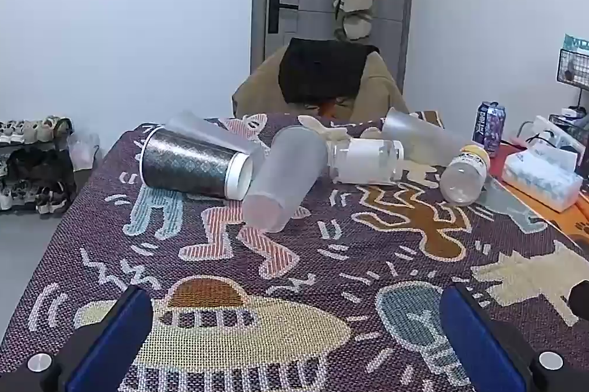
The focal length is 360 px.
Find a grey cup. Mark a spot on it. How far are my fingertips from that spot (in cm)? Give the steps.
Where the fingertips would meet: at (293, 280), depth ≈ 13.1 cm
Grey cup: at (422, 137), depth ≈ 60.2 cm
Ahead = object depth − fingertip depth = 60.2 − 13.1 = 47.1 cm
Right of the fingertips ≈ 22.8 cm
Down from the fingertips ≈ -12.2 cm
Straight-line distance = √(ahead² + right² + down²) = √(47.1² + 22.8² + (-12.2)²) = 53.7 cm
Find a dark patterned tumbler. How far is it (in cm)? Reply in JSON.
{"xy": [193, 166], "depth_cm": 43.9}
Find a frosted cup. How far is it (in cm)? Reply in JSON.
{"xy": [286, 178], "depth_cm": 42.7}
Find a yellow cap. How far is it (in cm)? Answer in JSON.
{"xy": [474, 151], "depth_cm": 51.6}
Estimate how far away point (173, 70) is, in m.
1.74
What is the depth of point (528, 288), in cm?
31.8
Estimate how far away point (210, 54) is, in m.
1.74
